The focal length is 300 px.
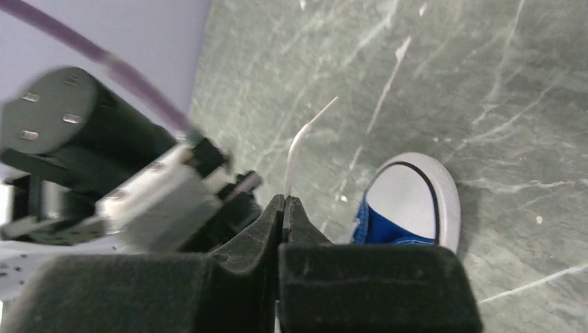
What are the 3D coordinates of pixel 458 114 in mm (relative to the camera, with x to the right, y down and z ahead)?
(130, -42, 244)

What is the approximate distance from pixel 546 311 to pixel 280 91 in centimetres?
36.6

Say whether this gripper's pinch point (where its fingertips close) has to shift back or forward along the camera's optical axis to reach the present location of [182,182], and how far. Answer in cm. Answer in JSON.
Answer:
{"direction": "back", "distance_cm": 1.8}

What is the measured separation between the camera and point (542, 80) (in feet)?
0.66

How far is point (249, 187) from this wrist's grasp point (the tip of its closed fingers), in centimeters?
5.9

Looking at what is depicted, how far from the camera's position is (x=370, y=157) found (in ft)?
1.02

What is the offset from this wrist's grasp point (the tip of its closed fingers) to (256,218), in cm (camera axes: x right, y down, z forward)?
(-2.1, 1.5, 3.7)

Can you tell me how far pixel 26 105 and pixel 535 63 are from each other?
32.4 cm

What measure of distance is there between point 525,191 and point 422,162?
0.231ft

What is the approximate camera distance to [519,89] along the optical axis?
21.1 centimetres

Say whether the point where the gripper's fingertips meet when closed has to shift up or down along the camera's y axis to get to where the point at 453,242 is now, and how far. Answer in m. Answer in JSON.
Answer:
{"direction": "down", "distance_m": 0.042}

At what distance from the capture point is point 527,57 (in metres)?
0.21

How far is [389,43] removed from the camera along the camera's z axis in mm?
294

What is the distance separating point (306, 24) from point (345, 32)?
7.5 centimetres

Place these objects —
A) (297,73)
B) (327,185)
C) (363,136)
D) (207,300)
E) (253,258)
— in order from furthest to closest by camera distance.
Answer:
(297,73) > (327,185) > (363,136) > (253,258) > (207,300)

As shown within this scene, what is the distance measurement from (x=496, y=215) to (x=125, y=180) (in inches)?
10.52

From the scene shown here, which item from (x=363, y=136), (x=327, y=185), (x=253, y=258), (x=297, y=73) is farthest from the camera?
(x=297, y=73)

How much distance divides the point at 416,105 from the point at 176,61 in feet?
1.87

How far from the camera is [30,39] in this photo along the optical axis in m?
0.52

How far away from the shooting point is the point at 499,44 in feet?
0.72

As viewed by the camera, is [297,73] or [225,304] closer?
[225,304]

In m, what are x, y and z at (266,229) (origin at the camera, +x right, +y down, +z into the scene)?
(-0.011, 0.021, 0.098)

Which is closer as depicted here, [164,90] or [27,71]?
[27,71]

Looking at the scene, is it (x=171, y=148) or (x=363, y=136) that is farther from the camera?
(x=363, y=136)

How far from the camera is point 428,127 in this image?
0.26 metres

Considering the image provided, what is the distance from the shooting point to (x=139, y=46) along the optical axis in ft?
2.00

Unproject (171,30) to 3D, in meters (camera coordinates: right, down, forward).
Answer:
(-0.268, -0.282, 0.627)
